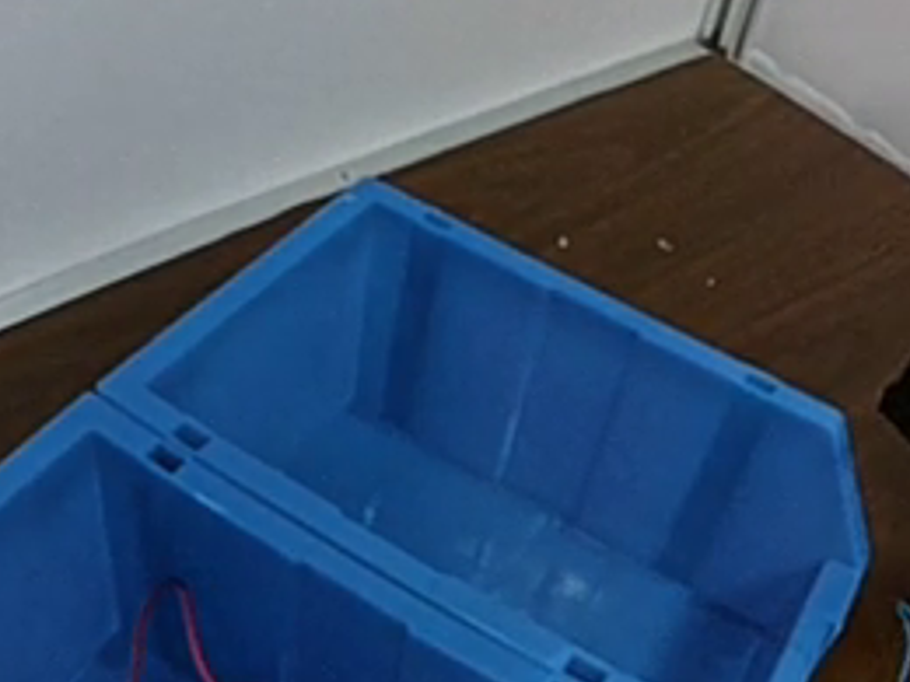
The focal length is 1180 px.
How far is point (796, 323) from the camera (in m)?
0.62
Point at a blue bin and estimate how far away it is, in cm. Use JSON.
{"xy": [614, 498], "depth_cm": 46.2}
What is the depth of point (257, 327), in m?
0.40
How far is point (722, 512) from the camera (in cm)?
43.9
